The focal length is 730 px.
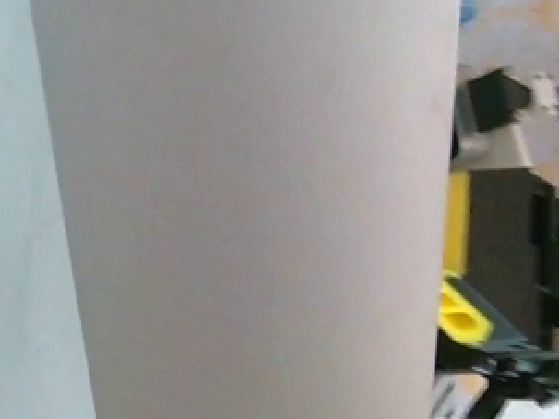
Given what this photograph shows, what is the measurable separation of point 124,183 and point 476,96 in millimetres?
271

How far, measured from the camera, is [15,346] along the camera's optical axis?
0.268 m

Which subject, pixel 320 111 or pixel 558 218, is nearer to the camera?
pixel 320 111

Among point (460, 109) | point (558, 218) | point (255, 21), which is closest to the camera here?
point (255, 21)

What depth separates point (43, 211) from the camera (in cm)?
27.3

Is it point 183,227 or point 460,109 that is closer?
point 183,227

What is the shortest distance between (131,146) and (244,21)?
0.038 feet

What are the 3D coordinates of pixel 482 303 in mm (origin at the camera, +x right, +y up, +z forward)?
(63, -29, 223)

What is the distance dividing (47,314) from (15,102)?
80 millimetres

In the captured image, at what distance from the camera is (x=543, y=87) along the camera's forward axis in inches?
12.46

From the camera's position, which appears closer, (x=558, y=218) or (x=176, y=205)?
(x=176, y=205)

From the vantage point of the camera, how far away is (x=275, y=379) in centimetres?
5.4

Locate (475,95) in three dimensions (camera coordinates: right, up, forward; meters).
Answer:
(0.081, 0.047, 0.303)

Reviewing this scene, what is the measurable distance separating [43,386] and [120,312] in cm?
24.3

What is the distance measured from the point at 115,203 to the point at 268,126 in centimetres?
1.2

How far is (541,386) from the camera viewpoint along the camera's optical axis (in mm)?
307

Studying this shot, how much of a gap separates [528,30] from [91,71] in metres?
0.614

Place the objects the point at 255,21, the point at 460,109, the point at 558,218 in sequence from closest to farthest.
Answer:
the point at 255,21, the point at 558,218, the point at 460,109

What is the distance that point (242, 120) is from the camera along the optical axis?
4.9 centimetres

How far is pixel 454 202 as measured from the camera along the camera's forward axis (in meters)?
0.226

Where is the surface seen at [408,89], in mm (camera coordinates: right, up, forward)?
(9, 9, 53)

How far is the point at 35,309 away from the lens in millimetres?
271

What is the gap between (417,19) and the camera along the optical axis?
52 mm
